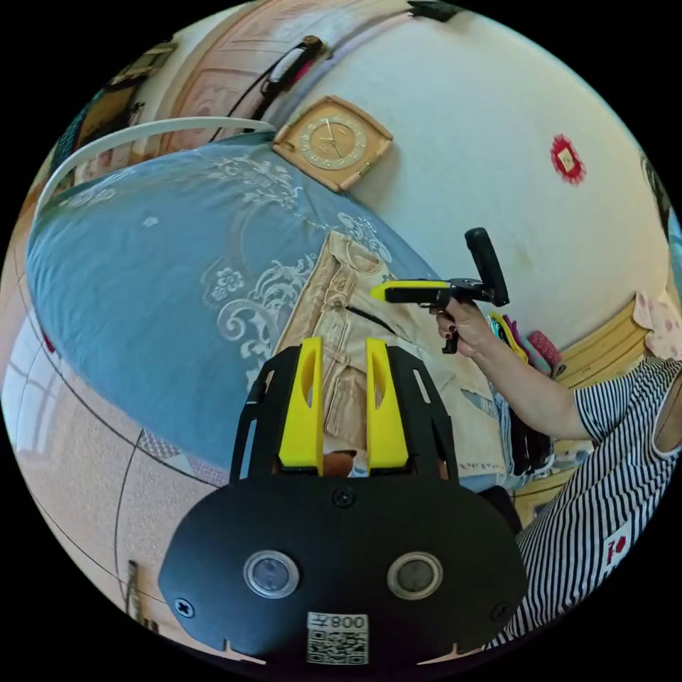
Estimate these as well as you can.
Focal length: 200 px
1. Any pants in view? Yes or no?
yes
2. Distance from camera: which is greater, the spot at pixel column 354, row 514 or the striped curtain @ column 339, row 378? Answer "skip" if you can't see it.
skip
